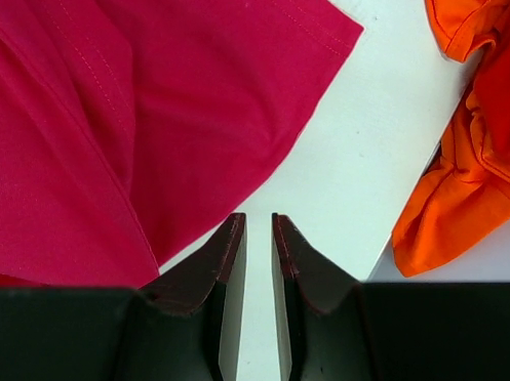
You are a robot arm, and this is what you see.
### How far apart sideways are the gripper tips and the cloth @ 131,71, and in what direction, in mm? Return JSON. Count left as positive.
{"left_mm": 63}

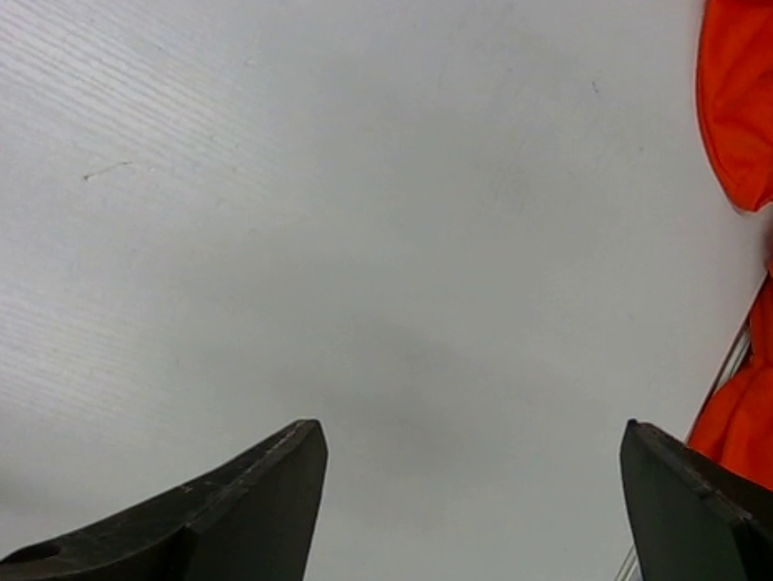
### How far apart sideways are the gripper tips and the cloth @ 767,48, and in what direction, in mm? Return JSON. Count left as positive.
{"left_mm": -178}

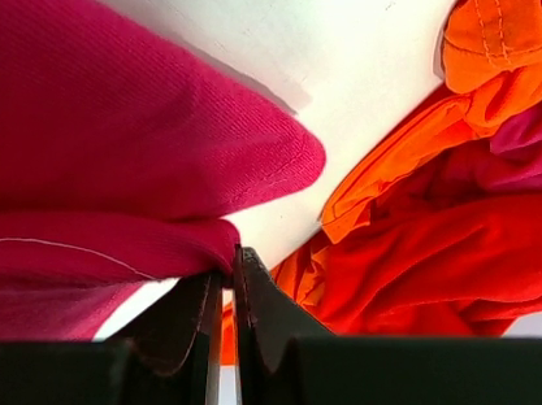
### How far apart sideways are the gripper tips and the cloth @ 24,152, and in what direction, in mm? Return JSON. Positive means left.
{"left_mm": 33}

